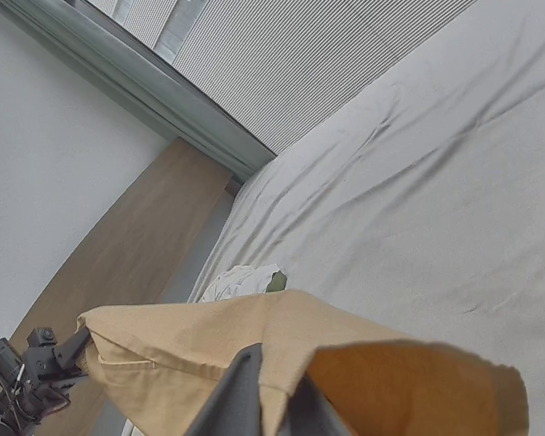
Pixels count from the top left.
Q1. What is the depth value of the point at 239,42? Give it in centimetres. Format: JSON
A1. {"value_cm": 113.3}

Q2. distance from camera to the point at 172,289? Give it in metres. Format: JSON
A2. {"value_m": 1.134}

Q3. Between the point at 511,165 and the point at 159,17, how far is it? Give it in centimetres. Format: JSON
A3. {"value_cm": 154.4}

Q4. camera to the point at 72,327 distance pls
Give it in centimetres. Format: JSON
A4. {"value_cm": 79.7}

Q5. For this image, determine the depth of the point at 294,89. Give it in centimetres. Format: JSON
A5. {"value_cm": 122.2}

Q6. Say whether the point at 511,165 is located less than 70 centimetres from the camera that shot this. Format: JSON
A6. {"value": true}

